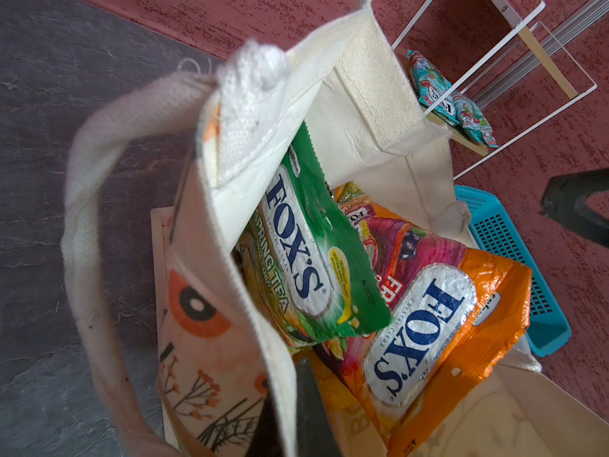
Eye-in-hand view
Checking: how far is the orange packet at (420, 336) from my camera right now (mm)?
167

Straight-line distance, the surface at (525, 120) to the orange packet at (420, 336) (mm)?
846

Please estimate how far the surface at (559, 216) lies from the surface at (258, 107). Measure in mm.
158

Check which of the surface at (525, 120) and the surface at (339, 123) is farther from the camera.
surface at (525, 120)

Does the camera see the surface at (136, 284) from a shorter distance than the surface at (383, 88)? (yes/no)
No.

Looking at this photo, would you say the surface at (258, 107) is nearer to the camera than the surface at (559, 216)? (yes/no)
Yes.

